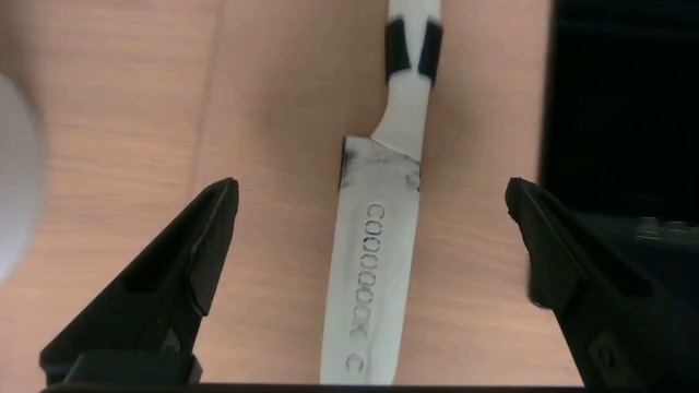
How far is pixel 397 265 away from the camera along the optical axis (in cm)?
16.9

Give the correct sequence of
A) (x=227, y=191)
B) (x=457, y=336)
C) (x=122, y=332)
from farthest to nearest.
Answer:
(x=457, y=336) > (x=227, y=191) > (x=122, y=332)

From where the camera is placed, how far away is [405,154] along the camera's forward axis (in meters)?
0.173

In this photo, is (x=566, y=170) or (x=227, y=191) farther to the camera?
(x=566, y=170)

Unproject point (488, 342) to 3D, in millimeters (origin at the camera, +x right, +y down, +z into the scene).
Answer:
(70, 73, 177)

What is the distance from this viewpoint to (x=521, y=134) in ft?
0.586

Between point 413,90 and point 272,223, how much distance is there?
0.097 meters

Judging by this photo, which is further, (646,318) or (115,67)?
(115,67)

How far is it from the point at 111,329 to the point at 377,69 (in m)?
0.159

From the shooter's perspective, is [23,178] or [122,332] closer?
[122,332]

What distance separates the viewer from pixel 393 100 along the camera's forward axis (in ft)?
0.577

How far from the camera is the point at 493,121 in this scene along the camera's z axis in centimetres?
17.9

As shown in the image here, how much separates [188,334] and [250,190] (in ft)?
0.329

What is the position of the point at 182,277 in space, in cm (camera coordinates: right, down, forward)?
(-4.0, 2.0, 8.5)

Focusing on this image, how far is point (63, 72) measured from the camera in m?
0.190

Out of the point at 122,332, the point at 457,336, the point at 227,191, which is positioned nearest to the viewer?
the point at 122,332

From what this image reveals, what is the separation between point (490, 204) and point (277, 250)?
0.110 metres

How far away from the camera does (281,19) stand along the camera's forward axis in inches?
7.31

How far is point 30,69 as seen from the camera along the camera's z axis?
0.629 feet

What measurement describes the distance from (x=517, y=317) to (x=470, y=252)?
40 mm

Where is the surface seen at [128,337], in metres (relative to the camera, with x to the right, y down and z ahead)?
(-0.041, 0.027, 0.066)

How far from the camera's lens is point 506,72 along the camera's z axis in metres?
0.178

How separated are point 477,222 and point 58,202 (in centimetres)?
21.7
